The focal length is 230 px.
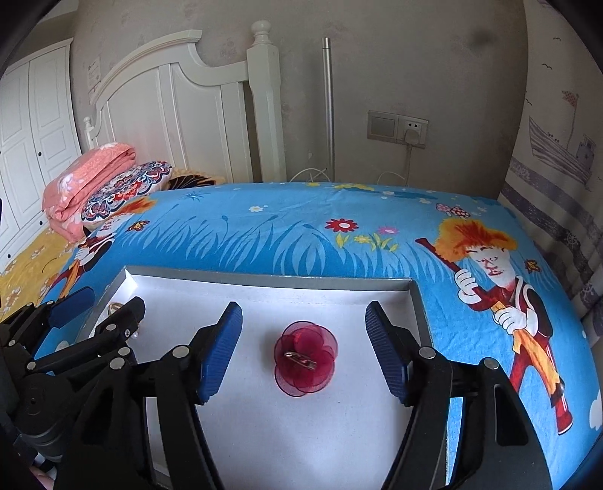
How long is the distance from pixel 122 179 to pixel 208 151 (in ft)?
1.11

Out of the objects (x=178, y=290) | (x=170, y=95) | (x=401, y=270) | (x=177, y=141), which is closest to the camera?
(x=178, y=290)

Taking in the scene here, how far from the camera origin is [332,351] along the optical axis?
14.3 cm

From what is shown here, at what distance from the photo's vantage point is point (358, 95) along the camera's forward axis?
0.54m

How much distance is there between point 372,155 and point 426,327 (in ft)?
1.99

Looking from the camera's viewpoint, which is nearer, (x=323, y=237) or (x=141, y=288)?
(x=141, y=288)

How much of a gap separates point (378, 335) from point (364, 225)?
211 mm

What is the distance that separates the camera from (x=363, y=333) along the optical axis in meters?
0.17

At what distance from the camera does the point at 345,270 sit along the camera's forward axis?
22.9 cm

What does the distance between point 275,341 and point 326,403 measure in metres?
0.06

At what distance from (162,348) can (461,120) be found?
0.78m

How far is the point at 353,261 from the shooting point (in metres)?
0.24

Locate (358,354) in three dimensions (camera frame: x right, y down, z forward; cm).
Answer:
(4.1, 7.7, 15.5)

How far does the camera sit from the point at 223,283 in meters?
0.19

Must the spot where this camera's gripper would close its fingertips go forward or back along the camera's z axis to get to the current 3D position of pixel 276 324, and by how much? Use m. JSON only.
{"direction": "forward", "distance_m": 0.049}

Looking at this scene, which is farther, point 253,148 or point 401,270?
point 253,148

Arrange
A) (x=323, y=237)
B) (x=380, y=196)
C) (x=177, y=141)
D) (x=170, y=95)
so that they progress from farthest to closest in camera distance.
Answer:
(x=177, y=141)
(x=170, y=95)
(x=380, y=196)
(x=323, y=237)

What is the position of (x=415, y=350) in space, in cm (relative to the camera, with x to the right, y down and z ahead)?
(4.1, 3.8, 7.3)

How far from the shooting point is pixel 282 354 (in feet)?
0.45

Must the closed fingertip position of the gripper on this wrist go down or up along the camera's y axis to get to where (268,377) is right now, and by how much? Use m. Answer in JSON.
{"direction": "down", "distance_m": 0.054}

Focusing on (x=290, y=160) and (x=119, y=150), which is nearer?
(x=290, y=160)

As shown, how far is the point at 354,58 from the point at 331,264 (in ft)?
1.96

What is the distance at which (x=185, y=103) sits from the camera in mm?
653

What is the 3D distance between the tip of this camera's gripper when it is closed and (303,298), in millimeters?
60

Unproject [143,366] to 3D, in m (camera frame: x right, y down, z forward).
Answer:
(-0.061, 0.045, 0.065)

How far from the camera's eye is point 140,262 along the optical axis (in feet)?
0.83

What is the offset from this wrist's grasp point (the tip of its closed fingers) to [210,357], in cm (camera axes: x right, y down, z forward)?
(-3.5, 0.3, -5.6)
